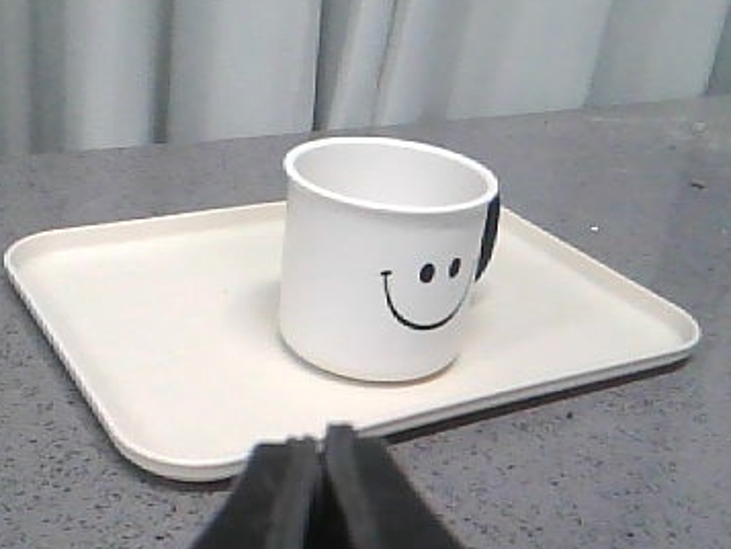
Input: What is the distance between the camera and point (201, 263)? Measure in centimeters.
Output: 52.9 centimeters
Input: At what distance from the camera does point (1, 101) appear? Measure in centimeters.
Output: 66.0 centimeters
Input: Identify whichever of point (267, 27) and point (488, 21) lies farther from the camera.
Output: point (488, 21)
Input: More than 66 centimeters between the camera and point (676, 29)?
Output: yes
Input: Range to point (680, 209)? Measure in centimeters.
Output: 70.0 centimeters
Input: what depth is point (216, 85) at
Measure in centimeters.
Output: 73.5 centimeters
